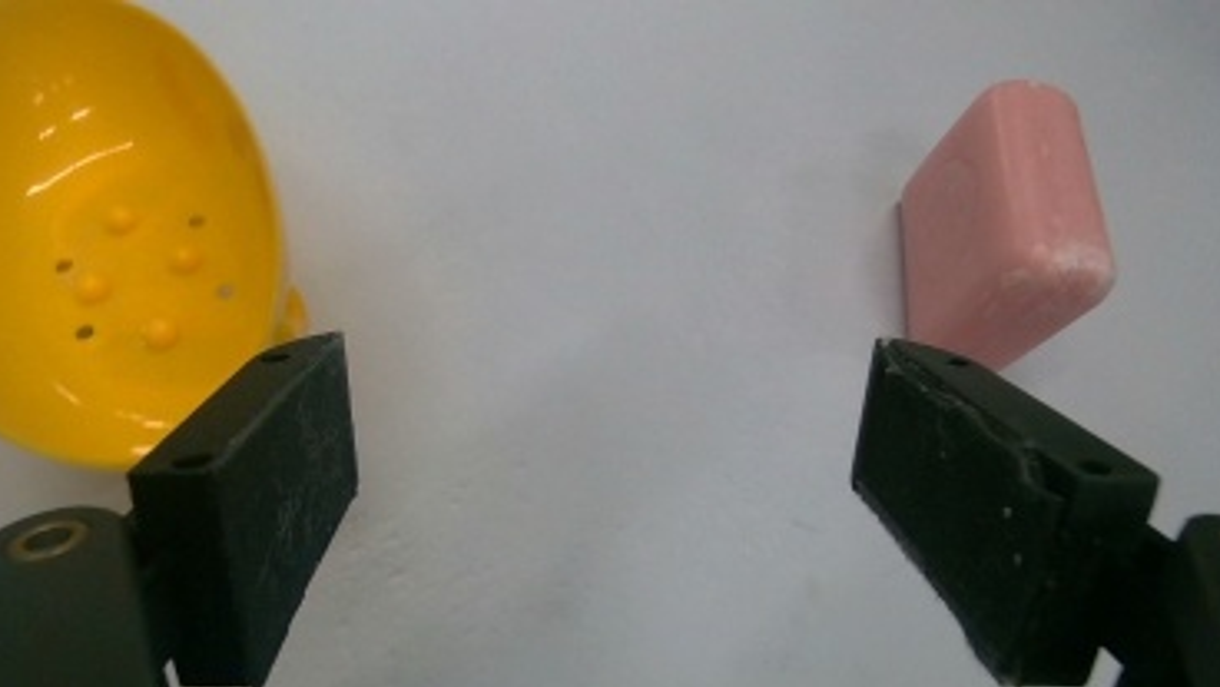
**Would the pink bar @ (1006, 224) make it through a 10 cm-wide passage? (yes/no)**
yes

**Measure how far the yellow dish @ (64, 224) and the pink bar @ (1006, 224) are from each other.**
around 24.0 cm

